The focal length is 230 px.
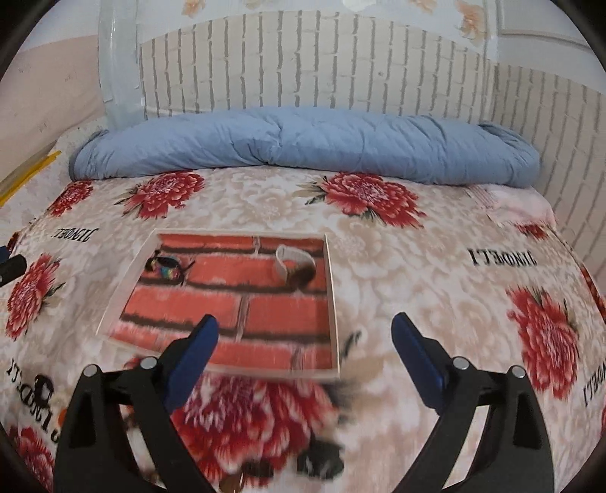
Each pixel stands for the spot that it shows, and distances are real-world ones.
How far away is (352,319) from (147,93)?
1.352 meters

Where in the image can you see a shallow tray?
(329,303)

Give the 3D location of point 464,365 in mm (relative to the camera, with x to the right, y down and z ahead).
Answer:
(60, 43, 64)

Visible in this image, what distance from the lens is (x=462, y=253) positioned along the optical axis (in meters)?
0.411

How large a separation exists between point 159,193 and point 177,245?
26.9 centimetres

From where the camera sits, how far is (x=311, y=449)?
0.592 feet

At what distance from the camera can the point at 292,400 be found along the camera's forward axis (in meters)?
0.224

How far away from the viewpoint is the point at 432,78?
2.456 ft

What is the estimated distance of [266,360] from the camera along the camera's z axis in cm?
25.9

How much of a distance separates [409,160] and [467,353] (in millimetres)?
555

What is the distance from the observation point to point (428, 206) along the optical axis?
1.809ft

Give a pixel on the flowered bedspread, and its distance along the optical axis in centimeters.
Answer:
(436, 281), 35.4 centimeters

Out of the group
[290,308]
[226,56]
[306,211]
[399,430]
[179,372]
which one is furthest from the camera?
[226,56]

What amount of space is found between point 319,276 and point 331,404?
195 millimetres

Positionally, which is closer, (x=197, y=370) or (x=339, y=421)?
(x=197, y=370)

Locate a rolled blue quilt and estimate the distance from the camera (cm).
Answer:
(303, 142), 62.8 cm

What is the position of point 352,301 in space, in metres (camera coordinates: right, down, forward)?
(0.071, 0.077, 0.333)

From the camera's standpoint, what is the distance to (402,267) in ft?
1.207

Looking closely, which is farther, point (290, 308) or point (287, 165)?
point (287, 165)

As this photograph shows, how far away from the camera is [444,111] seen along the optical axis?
0.849 m

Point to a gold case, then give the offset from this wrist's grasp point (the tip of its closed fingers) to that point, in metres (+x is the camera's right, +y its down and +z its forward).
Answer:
[294,264], offset (-0.015, -0.013, 0.208)
